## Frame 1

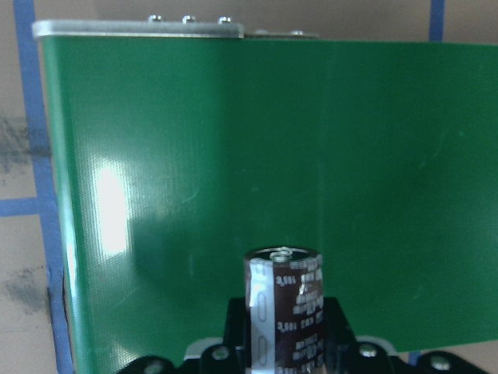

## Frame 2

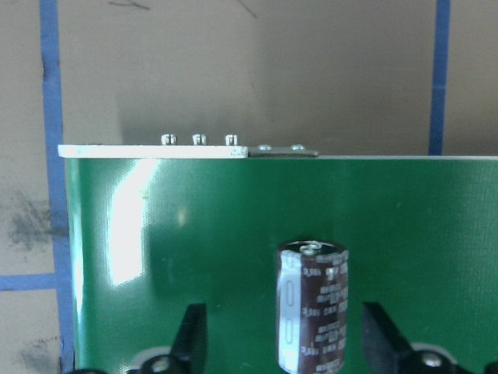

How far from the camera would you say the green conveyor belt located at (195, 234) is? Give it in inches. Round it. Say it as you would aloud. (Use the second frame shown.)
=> Seven inches.
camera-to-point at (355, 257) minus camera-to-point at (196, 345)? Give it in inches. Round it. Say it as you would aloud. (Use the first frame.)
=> Two inches.
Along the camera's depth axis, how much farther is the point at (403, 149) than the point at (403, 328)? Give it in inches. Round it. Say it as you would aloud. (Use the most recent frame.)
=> Four inches.
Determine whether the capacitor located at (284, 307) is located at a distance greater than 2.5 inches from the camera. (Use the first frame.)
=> Yep.
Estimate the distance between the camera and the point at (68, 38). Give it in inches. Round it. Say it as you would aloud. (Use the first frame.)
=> Six inches.
